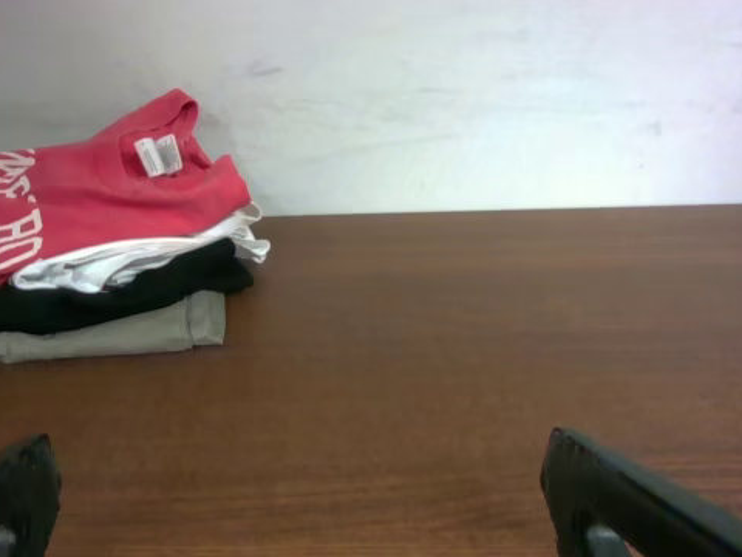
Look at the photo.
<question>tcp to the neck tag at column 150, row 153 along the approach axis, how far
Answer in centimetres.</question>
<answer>37.6 cm</answer>
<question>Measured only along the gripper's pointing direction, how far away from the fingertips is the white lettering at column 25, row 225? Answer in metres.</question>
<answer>0.299 m</answer>
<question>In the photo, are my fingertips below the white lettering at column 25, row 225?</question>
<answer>Yes</answer>
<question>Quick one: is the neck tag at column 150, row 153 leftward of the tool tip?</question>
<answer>Yes</answer>
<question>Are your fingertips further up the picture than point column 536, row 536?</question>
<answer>Yes</answer>
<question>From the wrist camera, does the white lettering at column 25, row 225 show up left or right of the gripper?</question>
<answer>Left</answer>
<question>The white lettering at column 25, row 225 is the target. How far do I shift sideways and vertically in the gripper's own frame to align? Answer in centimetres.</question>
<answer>21.9 cm to the left, 6.2 cm down</answer>
